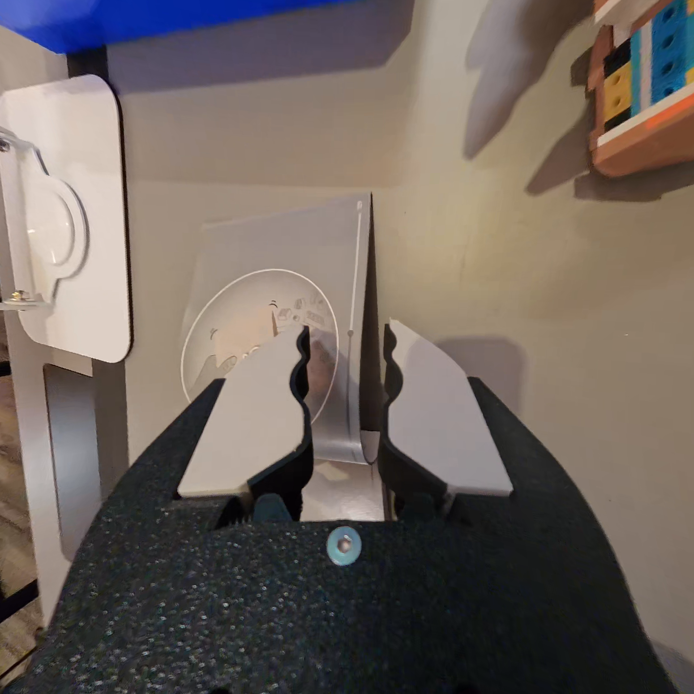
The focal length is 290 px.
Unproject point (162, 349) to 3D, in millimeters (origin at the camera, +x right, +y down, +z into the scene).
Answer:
(-157, 2, 248)

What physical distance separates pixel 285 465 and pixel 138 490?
0.031m

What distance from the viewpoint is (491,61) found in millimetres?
139

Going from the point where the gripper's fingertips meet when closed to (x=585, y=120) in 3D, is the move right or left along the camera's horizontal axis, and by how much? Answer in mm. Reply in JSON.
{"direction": "right", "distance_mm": 107}

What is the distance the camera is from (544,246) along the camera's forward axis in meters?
0.144

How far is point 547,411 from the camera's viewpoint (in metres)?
0.155

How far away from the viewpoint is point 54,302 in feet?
0.922

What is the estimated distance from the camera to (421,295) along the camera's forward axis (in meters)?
0.167

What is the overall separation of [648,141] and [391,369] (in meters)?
0.116

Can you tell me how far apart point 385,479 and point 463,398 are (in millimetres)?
32

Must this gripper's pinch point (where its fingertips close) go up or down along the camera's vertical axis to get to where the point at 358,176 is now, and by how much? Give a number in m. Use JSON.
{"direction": "up", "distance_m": 0.089}

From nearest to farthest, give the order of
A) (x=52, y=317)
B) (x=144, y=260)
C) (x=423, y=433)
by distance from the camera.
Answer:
(x=423, y=433)
(x=144, y=260)
(x=52, y=317)

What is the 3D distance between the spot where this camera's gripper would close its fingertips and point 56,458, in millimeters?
408

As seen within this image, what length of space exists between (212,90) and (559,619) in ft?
0.929

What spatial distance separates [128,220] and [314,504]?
26.7 cm

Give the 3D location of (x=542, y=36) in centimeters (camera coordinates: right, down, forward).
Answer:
(8.8, -14.0, 13.1)

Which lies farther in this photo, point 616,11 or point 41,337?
point 41,337

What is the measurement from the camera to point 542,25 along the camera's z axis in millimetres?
130

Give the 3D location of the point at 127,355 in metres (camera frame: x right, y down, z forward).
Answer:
(-0.199, 0.008, 0.264)

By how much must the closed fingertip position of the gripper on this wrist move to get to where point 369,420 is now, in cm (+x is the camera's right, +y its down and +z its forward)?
(1.5, 5.8, 4.7)

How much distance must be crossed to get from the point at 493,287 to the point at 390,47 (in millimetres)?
137

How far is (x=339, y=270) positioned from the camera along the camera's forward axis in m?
0.160

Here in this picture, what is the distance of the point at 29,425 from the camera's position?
0.343 meters

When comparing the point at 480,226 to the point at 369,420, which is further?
the point at 369,420

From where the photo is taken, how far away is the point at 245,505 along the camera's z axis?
6.4cm

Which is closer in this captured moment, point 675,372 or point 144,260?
point 675,372

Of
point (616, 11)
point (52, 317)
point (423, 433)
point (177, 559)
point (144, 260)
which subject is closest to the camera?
point (177, 559)
